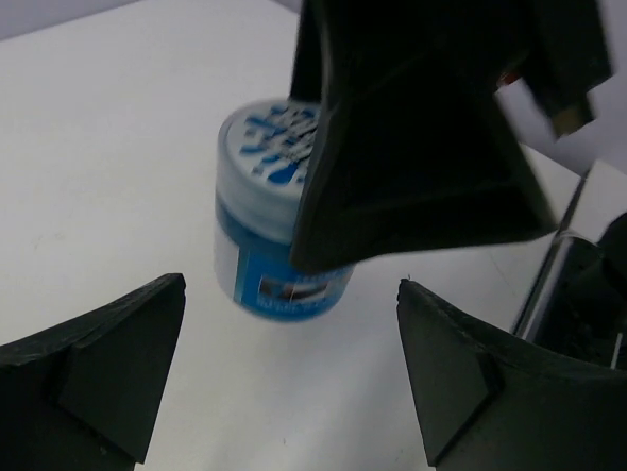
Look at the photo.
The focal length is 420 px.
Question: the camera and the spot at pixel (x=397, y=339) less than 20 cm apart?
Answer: no

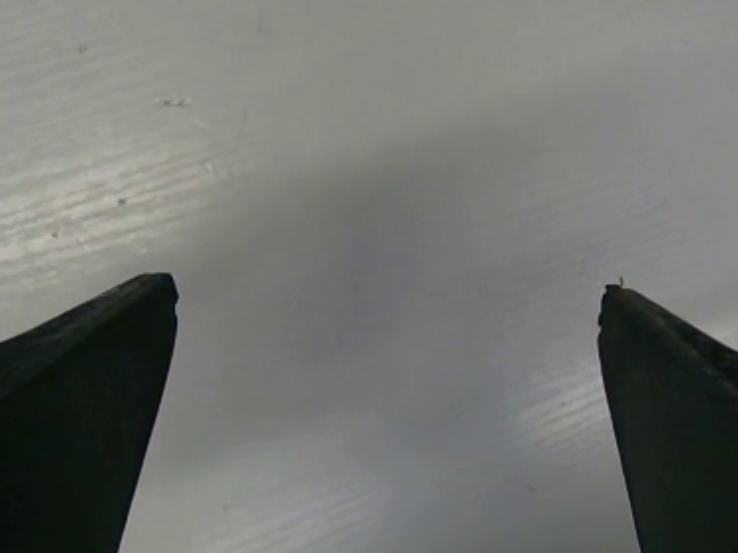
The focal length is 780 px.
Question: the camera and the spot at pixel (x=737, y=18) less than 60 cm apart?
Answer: yes

